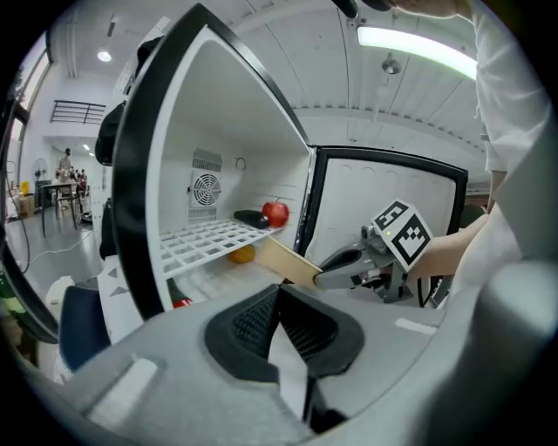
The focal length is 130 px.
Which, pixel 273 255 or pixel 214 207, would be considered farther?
pixel 214 207

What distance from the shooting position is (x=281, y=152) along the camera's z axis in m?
0.376

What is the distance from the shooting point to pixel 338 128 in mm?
2557

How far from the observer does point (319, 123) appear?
2.532 meters

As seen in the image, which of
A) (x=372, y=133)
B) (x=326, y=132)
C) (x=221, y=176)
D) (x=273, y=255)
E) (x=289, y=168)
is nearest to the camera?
(x=273, y=255)

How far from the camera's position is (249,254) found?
0.455 metres

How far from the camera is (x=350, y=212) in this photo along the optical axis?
322 millimetres

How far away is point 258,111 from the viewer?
17.4 centimetres

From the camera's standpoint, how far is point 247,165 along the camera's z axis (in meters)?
0.428

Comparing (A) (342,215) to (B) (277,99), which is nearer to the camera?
(B) (277,99)

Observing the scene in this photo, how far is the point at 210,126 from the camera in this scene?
0.226m

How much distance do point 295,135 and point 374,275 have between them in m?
0.305

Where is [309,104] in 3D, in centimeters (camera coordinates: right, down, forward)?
(60.8, -226.0, 200.9)

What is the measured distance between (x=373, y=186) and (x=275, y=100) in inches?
11.44

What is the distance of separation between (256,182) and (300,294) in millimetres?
406

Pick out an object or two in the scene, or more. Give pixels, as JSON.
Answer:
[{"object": "wire shelf", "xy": [214, 240]}]

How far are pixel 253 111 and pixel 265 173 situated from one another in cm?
24.8

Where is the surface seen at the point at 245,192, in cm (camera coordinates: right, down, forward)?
(-11.7, -10.0, 45.5)
